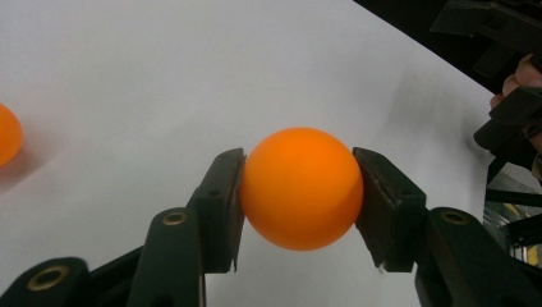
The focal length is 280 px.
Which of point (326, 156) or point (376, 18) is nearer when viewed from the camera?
point (326, 156)

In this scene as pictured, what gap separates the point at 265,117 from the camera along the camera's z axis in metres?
0.227

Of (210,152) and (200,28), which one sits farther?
(200,28)

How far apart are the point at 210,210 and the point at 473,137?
0.309 meters

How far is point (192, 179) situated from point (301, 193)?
0.128 m

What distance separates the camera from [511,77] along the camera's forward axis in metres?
0.240

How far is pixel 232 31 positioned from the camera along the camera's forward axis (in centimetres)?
27.3

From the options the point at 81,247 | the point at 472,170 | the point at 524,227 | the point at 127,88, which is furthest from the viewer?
the point at 524,227

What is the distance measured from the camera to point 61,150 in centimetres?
16.4

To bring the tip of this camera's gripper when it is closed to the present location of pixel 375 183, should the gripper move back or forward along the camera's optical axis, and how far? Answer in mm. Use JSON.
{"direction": "back", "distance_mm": 39}

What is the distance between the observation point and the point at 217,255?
7.2cm

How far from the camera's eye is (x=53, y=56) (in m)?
0.195

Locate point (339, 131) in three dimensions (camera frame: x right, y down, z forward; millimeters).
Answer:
(60, -20, 246)

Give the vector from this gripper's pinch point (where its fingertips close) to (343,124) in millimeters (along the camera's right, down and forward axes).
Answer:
(56, -34, 138)

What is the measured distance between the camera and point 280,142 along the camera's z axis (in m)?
0.073

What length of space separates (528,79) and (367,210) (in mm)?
235

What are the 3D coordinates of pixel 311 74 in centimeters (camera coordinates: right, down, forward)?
(4.0, -7.8, 27.5)

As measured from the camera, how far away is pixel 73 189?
0.155 m

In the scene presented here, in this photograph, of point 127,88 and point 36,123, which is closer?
point 36,123

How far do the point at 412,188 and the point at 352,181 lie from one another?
0.048 feet

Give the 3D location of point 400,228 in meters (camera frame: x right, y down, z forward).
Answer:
(0.032, 0.018, 0.068)

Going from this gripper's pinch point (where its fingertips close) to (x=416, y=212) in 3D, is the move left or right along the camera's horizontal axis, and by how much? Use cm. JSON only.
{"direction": "right", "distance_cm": 2.5}

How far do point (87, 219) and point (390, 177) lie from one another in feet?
0.507

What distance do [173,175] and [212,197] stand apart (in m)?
0.119

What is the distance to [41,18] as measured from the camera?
0.686 ft

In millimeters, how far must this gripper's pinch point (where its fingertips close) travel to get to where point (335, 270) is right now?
99

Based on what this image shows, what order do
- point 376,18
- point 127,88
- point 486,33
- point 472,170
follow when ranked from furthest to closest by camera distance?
point 376,18
point 472,170
point 486,33
point 127,88
